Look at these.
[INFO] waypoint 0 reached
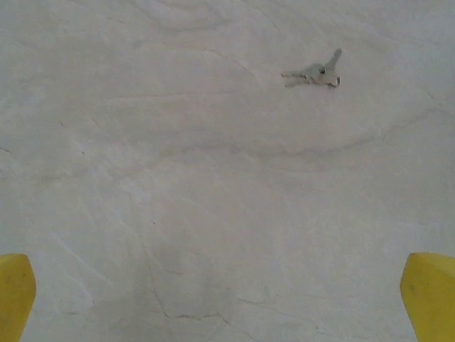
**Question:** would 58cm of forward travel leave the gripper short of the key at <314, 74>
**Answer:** no

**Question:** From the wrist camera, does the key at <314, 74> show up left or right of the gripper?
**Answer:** Right.

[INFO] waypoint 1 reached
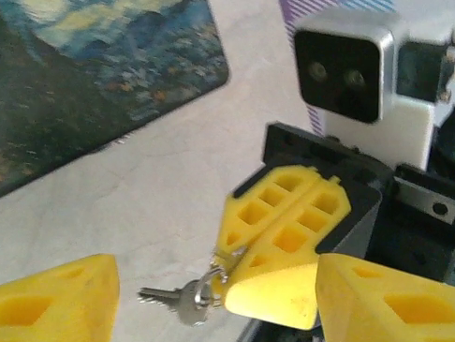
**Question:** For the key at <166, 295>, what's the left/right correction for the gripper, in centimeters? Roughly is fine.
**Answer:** From here, 2cm left.

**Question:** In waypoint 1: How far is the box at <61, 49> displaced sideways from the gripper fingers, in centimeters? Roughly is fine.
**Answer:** Best guess: 8cm left.

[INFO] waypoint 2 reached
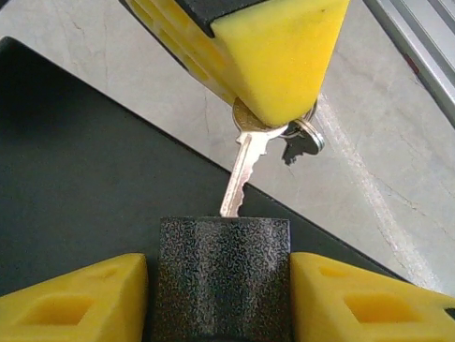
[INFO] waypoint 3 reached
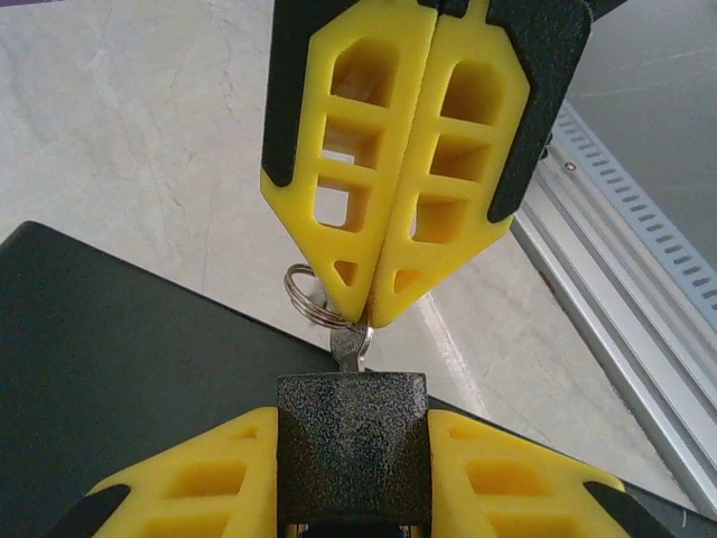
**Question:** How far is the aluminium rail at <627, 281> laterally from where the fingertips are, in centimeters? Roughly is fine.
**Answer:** 22cm right.

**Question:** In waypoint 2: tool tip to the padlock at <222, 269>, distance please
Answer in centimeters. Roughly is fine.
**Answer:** Around 1cm, I'd say.

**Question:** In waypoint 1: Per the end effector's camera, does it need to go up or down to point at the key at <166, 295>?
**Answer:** It's down.

